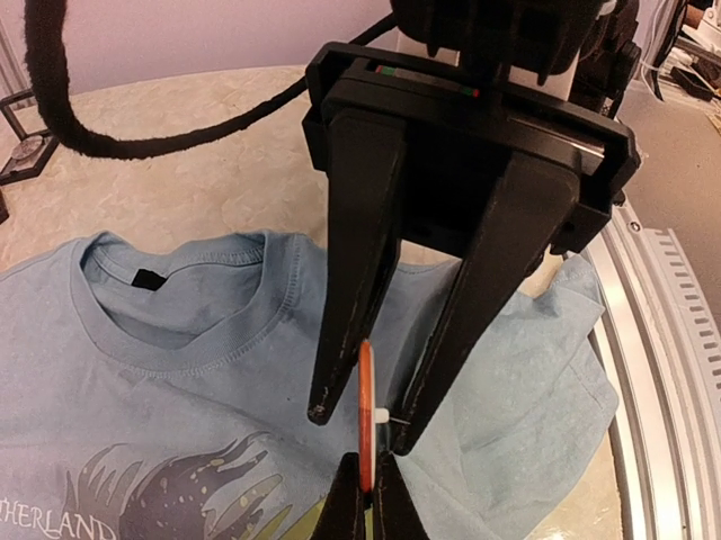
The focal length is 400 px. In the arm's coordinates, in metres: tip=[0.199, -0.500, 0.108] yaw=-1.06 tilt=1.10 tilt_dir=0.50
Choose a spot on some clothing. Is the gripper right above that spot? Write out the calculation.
Clothing: pixel (153, 422)
Where the gripper would land: (366, 467)
Gap right in the picture ≈ -0.115 m
Gap up in the picture ≈ 0.032 m
Picture right, in the arm's axes = (cos(yaw), sin(yaw)) = (cos(-1.06), sin(-1.06)) = (0.489, -0.872)
Picture up, in the arm's axes = (-sin(yaw), cos(yaw)) = (0.872, 0.489)
Move = gap right × picture right + gap up × picture up = -0.115 × (0.489, -0.872) + 0.032 × (0.872, 0.489) = (-0.028, 0.116) m
New position = tip + move = (0.199, -0.500) + (-0.028, 0.116) = (0.171, -0.384) m
Distance to move = √((-0.028)² + 0.116²) = 0.119 m
Lined up (within 0.02 m)? 0.119 ≥ 0.02, so no
